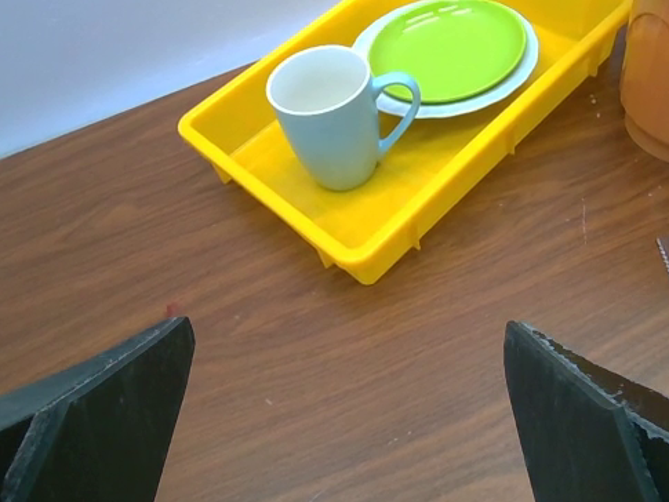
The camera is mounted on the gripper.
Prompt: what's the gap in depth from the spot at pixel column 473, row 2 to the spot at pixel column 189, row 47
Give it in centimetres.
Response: ~11.4 centimetres

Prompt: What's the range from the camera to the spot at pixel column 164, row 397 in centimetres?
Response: ~13.3 centimetres

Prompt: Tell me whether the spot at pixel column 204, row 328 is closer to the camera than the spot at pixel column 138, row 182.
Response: yes

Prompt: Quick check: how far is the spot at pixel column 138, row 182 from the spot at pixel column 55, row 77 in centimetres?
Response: ~18.2 centimetres

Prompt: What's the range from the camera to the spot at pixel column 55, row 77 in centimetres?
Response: ~62.2 centimetres

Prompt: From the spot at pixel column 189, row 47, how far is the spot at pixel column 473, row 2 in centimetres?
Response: ~32.8 centimetres

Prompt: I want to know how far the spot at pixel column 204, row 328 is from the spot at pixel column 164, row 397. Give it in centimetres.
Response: ~31.6 centimetres

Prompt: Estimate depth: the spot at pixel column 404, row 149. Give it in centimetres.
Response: ~49.5 centimetres

